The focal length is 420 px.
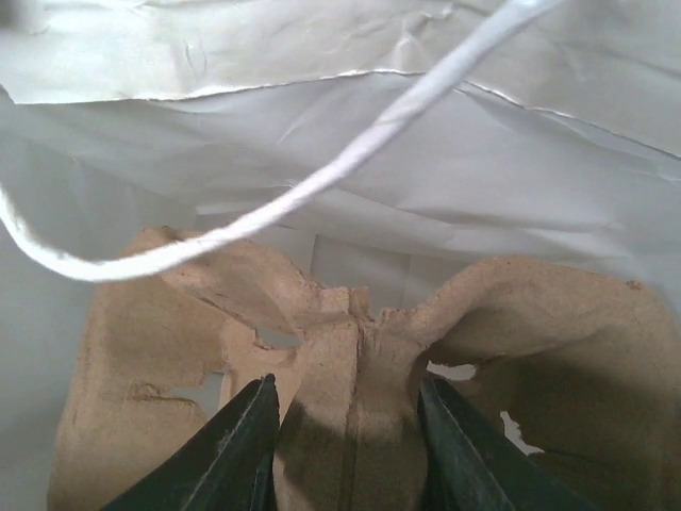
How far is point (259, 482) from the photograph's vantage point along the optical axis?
3.13 inches

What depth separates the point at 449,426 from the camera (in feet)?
0.234

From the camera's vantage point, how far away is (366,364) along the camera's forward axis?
2.95 inches

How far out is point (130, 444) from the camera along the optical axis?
10.6cm

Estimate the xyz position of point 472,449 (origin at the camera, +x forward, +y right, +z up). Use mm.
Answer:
(63, 21, -30)

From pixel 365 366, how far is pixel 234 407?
0.026 m

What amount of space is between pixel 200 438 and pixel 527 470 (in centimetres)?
5.0

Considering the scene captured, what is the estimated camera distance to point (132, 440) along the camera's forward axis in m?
0.107

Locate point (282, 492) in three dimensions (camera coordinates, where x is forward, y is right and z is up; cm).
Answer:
(7.6, -1.0, -4.3)

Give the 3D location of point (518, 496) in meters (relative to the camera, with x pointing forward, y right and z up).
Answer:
(0.053, 0.023, -0.031)

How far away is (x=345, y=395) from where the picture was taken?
7.3 centimetres

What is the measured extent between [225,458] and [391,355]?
33 millimetres

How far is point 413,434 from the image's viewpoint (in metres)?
0.078

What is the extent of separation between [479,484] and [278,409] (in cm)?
4.7

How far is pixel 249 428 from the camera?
7.1cm

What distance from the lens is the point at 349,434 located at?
0.239 feet
